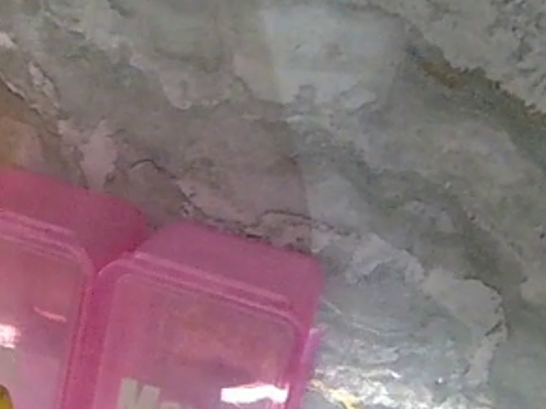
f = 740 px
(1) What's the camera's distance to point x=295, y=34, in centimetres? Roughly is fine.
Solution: 10 cm.
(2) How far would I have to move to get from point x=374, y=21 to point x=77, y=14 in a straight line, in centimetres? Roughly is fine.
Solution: 4 cm.
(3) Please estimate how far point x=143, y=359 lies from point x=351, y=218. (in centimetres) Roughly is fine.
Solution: 4 cm.
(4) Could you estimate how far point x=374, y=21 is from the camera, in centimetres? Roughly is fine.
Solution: 10 cm.
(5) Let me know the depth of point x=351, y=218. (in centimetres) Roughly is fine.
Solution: 11 cm.
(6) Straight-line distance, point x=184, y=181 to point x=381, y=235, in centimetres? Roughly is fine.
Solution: 3 cm.
